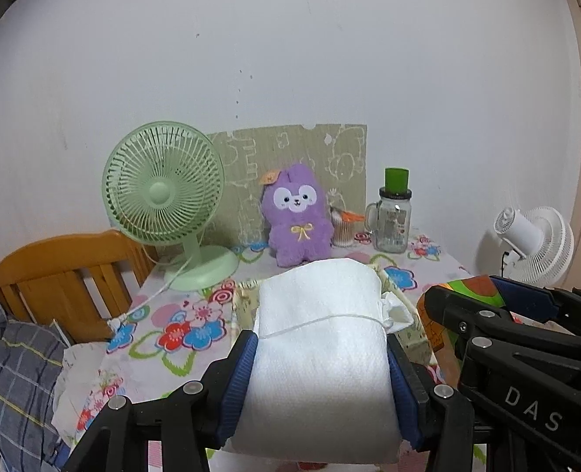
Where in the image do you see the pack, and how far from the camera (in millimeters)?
(479,287), 125 millimeters

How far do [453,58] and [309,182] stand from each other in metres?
0.558

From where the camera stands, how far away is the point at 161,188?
380mm

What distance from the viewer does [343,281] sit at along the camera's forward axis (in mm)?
111

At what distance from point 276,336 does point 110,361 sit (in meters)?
0.395

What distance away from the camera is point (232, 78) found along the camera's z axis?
528 mm

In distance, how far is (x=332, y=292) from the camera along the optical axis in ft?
0.352

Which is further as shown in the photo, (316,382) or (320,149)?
(320,149)

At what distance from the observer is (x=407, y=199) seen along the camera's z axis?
53.1cm

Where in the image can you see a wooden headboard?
(64, 276)

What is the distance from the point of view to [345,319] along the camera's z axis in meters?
0.097

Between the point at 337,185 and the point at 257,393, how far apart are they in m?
0.605

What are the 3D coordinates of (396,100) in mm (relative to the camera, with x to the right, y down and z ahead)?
(253, -347, 575)

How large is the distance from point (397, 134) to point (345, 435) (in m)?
0.680

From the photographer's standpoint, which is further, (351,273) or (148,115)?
(148,115)

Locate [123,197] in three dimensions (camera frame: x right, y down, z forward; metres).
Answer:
(-0.276, -0.070, 0.380)

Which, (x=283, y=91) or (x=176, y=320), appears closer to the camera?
(x=176, y=320)

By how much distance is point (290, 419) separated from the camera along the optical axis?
7.7 cm

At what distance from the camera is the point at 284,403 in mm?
82
